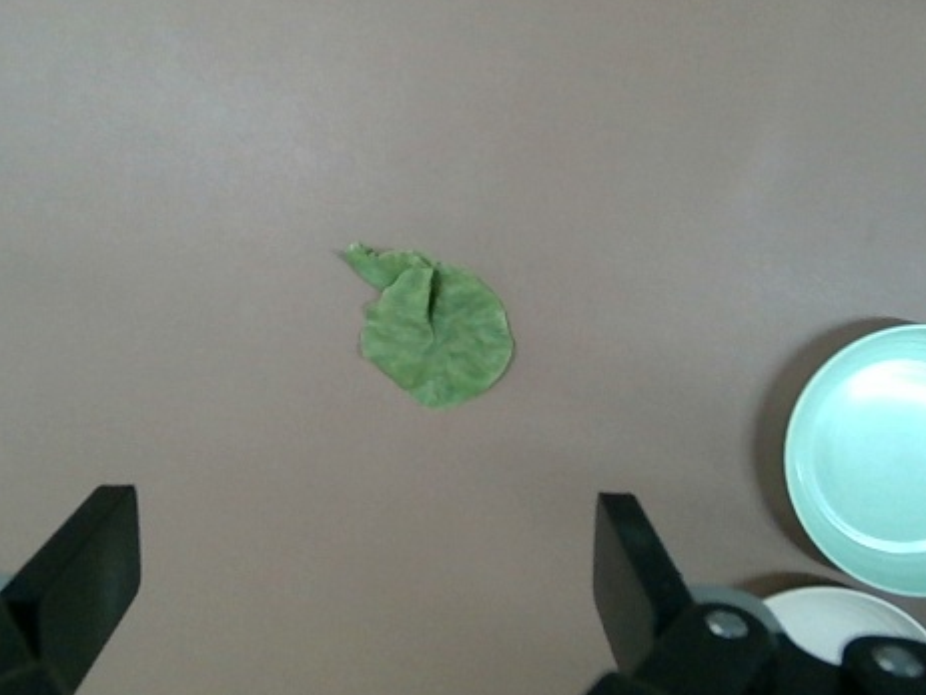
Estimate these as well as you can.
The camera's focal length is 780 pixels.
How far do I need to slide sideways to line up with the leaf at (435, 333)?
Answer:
About 0.9 inches to the right.
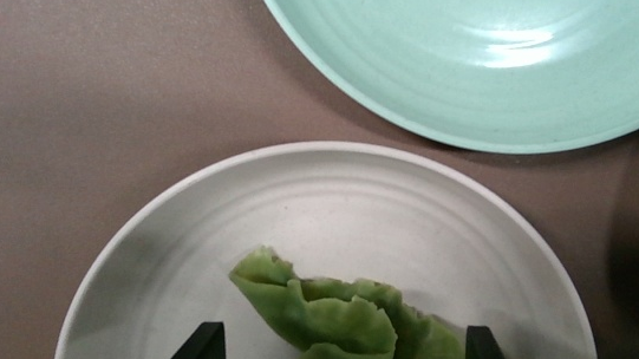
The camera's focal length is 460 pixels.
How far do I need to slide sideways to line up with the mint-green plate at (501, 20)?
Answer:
About 2.2 inches to the right.
